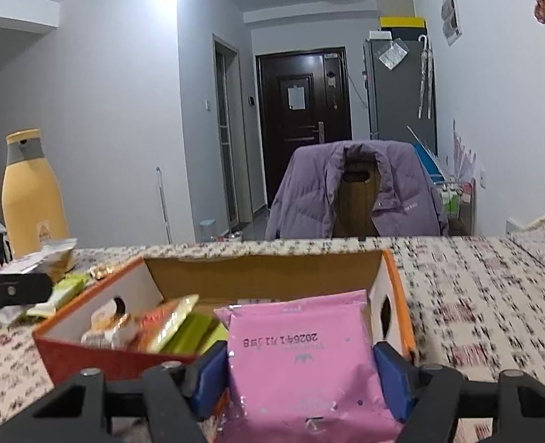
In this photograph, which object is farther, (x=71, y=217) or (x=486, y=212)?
(x=71, y=217)

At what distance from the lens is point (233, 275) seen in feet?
1.549

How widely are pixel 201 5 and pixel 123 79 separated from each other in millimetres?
1058

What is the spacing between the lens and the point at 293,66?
4635mm

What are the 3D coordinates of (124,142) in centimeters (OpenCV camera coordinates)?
(-125.6, -68.6, 294.5)

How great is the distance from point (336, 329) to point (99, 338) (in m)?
0.271

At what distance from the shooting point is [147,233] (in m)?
3.082

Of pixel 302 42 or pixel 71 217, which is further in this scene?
pixel 302 42

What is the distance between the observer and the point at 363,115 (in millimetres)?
4601

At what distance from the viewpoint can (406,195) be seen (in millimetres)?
1191

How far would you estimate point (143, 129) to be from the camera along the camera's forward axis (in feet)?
9.489

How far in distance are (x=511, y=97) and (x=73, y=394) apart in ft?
5.485

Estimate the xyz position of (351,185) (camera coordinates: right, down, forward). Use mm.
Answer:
(269, -125, 1260)

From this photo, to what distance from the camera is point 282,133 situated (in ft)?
15.946

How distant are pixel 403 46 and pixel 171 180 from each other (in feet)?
7.236

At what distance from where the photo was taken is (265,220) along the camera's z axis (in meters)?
4.428

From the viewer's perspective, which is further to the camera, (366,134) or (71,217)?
(366,134)

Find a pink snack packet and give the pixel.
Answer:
(302, 351)
